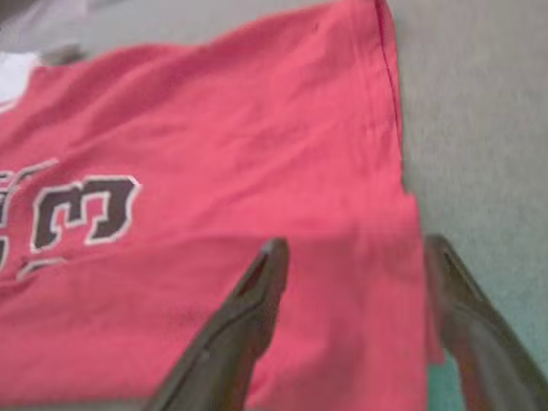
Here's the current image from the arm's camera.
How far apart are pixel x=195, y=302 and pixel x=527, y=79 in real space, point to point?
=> 18.0 cm
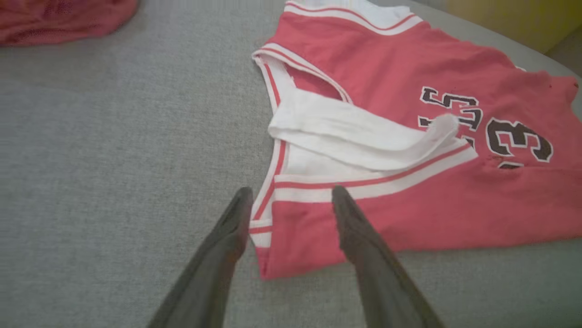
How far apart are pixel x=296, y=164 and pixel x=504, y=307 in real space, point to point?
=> 20.3 cm
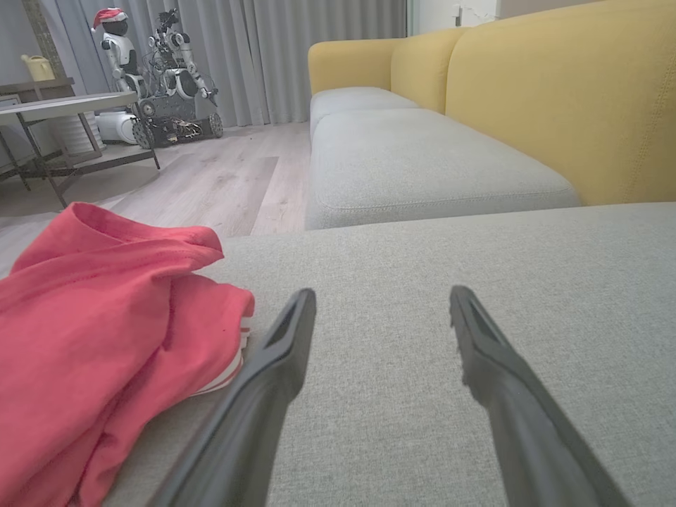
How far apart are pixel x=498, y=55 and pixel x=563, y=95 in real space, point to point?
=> 39.2 cm
